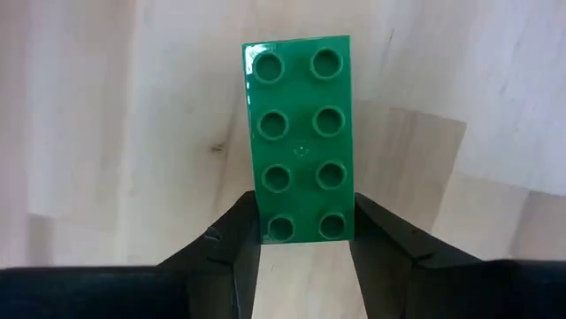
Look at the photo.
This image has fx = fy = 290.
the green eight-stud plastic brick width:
0.03 m
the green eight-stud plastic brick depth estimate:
0.08 m
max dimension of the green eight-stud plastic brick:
0.06 m
